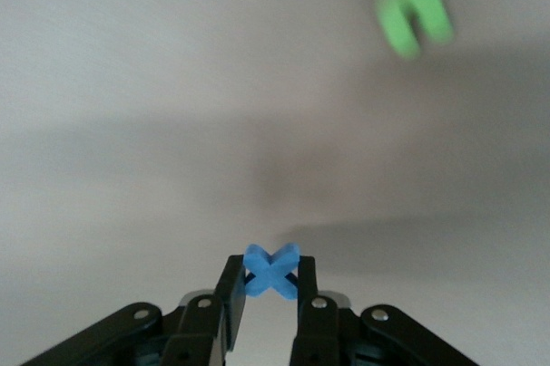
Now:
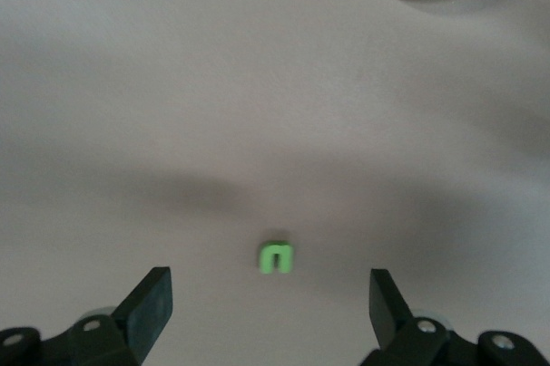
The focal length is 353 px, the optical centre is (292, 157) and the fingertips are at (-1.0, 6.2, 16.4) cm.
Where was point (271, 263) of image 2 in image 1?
[405, 20]
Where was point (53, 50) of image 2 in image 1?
out of view
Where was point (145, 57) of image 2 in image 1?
out of view
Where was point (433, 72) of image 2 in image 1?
out of view
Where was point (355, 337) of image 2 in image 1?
out of view
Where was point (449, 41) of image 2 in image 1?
out of view
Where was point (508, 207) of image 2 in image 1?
out of view
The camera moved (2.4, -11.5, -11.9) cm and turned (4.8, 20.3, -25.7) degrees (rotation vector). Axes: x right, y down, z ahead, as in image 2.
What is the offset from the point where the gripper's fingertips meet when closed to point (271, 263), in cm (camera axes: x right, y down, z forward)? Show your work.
Same point in image 1: (405, 20)
Lens distortion: small
Corrected for the turn = (405, 20) rotated by (-4.8, -20.3, 25.7) degrees = (316, 91)
Shift in y = 91 - 263 = -172 px
Pixels from centre = 91 - 157 = -66 px
Depth = (focal length * move down - pixels from centre * move ahead) / shift = (353 * (-11.5) - (-66) * (-11.9)) / (-172) = (-4059.5 - 785.4) / (-172) = -4844.9 / (-172) = 28.2 cm
Right of the camera = (x - centre x) * depth / focal length = (271 - 292) * 28.2 / 353 = -1.7 cm
Down from the camera = (y - centre y) * depth / focal length = (263 - 157) * 28.2 / 353 = 8.5 cm
From the fingertips = (right, down, depth) - fingertips = (-1.7, 8.5, 28.2) - (-1.0, 6.2, 16.4) = (-0.7, 2.3, 11.8) cm
If I closed now, would that point be between the fingertips? no
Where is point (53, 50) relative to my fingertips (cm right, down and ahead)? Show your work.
Same point in image 1: out of view, so can't triangulate
Estimated depth ~ 22.4 cm
Right of the camera ~ -15.4 cm
Down from the camera ~ -6.9 cm
From the fingertips = (right, down, depth) - fingertips = (-15.4, -6.9, 22.4) - (-1.0, 6.2, 16.4) = (-14.4, -13.1, 6.0) cm
If I closed now, would that point be between the fingertips? no
